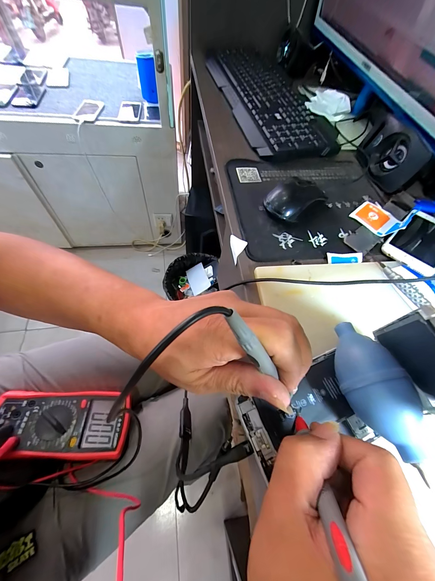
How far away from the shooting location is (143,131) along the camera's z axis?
75.3 cm

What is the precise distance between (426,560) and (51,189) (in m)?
1.167

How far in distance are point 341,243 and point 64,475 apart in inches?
20.30

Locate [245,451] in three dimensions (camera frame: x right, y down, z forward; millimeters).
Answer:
(22, 129, 181)

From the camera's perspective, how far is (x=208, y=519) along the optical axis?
733mm

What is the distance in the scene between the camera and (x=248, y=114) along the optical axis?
0.439 m

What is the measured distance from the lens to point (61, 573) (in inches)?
11.13

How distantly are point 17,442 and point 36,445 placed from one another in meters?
0.024

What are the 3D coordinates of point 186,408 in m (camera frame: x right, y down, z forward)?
(-0.046, 0.176, 0.337)

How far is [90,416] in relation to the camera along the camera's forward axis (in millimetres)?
337

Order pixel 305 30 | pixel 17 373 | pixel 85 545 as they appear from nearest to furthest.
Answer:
1. pixel 85 545
2. pixel 17 373
3. pixel 305 30

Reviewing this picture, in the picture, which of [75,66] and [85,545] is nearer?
[85,545]

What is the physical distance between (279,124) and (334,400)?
1.567 ft

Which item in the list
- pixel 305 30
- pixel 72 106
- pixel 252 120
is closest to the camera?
pixel 252 120

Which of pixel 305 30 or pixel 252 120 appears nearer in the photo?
pixel 252 120

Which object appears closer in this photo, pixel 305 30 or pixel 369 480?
pixel 369 480

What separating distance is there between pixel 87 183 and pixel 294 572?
1061mm

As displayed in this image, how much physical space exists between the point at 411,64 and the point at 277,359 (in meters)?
0.504

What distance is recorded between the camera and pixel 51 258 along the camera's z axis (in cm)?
24.9

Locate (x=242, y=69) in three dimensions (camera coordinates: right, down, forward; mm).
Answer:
(58, -508, 521)

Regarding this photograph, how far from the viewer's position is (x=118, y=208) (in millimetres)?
957

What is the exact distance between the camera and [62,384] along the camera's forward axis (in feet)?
1.212

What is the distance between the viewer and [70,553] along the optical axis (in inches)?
11.30
